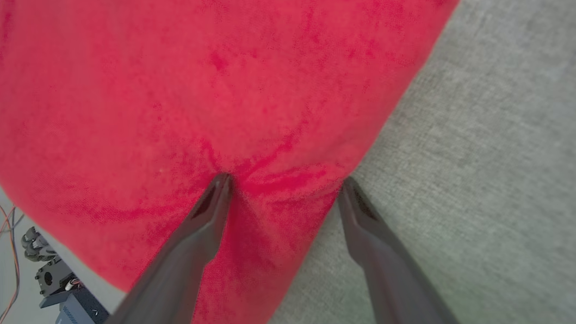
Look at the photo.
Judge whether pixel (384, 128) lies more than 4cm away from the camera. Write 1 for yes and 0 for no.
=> 1
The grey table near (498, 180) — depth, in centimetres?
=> 8.4cm
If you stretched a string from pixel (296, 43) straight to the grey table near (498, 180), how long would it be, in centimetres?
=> 8.0cm
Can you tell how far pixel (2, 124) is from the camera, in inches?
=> 6.4in
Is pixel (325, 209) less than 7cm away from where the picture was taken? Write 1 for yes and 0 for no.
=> 0
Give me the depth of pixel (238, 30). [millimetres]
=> 106mm
